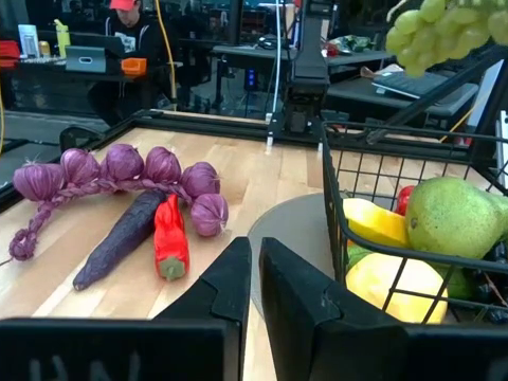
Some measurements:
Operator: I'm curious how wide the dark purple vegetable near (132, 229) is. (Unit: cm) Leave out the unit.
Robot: 3.3
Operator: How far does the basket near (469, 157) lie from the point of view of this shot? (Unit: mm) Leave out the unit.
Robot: 701
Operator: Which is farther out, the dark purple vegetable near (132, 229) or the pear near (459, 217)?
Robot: dark purple vegetable
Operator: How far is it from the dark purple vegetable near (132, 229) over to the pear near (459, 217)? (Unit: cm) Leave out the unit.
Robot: 32.5
